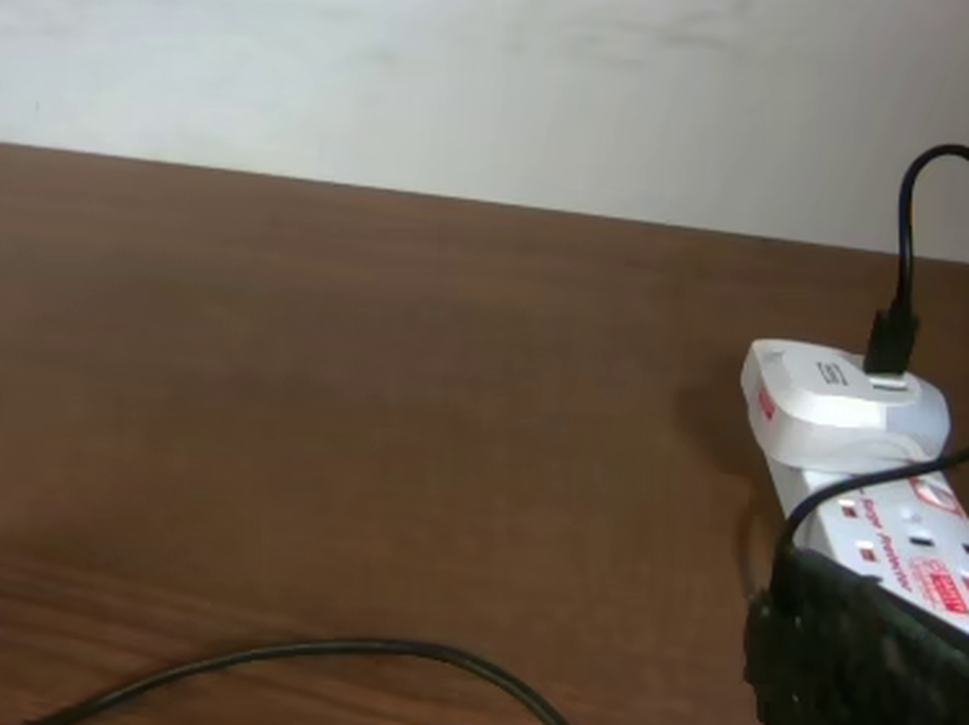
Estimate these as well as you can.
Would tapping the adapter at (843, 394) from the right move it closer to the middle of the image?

Yes

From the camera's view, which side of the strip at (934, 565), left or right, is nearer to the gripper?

Left

